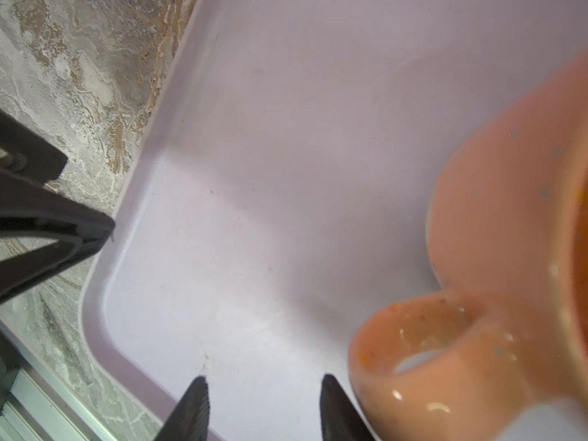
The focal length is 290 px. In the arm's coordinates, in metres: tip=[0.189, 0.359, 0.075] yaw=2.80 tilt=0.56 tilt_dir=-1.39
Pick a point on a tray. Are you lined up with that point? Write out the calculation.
Tray: at (333, 82)
Going straight down, the gripper lands at: (292, 332)
Offset right in the image ~ 0.021 m
Offset up in the image ~ 0.116 m
Image right, in the arm's axes = (cos(yaw), sin(yaw)) = (cos(2.80), sin(2.80)) = (-0.942, 0.335)
Image up, in the arm's axes = (-sin(yaw), cos(yaw)) = (-0.335, -0.942)
Move = offset right * image right + offset up * image up = 0.021 * (-0.942, 0.335) + 0.116 * (-0.335, -0.942) = (-0.059, -0.102) m
Goal = tip + move = (0.189, 0.359) + (-0.059, -0.102) = (0.130, 0.257) m
Distance to move = sqrt((-0.059)**2 + (-0.102)**2) = 0.118 m
Lined up (within 0.02 m)? 0.118 >= 0.02, so no
